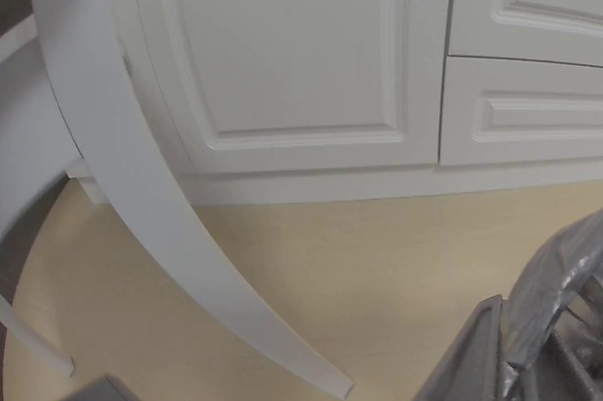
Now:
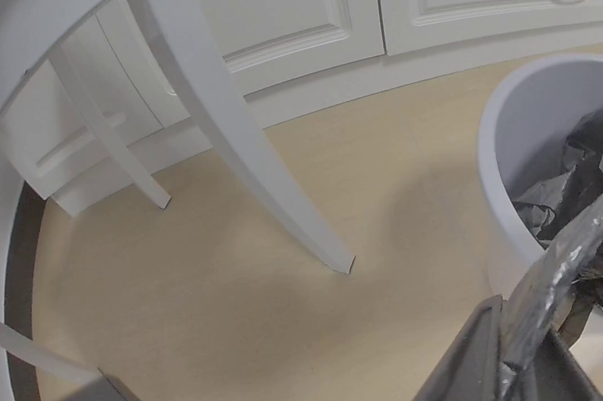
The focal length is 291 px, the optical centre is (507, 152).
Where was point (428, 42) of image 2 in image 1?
[485, 158]
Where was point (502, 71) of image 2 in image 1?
[558, 195]
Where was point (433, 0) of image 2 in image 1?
[499, 118]
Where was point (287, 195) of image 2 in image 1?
[289, 352]
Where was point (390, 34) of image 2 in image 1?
[447, 145]
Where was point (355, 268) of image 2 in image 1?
[353, 394]
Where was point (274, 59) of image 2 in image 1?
[320, 146]
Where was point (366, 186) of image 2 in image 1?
[386, 306]
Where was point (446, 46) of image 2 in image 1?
[504, 163]
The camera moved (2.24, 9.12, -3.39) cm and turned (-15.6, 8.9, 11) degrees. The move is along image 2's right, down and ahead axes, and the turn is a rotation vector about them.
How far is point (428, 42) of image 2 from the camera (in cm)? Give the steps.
Match in image 1: (485, 158)
Lens distortion: too large to triangulate
Depth by eye ≈ 48.7 cm
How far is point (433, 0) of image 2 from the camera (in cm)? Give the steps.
Match in image 1: (499, 118)
Lens distortion: too large to triangulate
Depth by eye ≈ 43.5 cm
